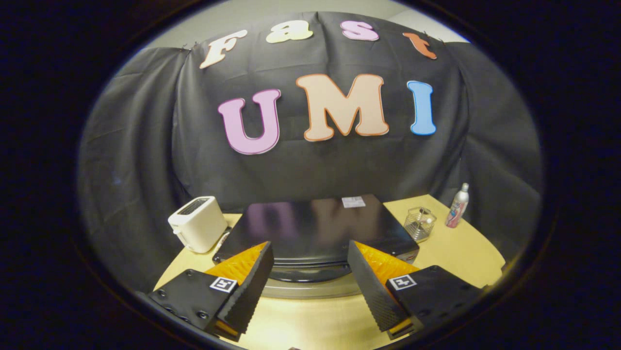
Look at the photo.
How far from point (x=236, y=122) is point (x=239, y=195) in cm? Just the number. 38.6
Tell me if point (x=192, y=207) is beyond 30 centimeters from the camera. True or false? True
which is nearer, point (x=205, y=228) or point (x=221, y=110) point (x=205, y=228)
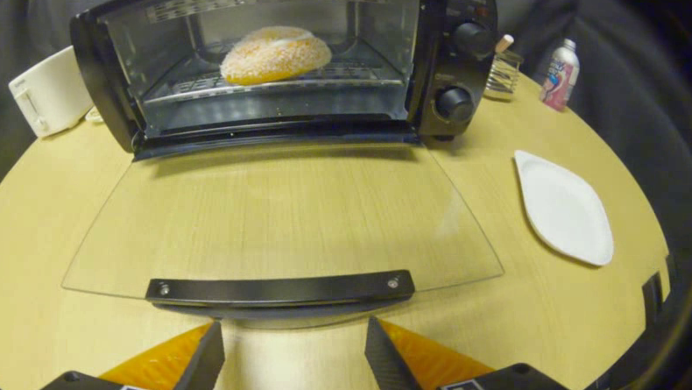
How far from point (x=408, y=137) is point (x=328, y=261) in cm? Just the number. 15.6
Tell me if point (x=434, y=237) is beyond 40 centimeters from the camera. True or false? False
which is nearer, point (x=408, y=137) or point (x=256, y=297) point (x=256, y=297)
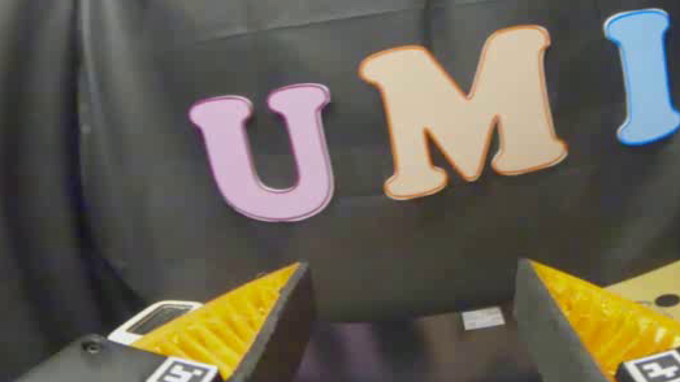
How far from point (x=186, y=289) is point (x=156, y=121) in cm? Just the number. 42.3
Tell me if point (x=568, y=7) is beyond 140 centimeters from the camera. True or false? False
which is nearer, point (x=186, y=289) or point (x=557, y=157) point (x=557, y=157)
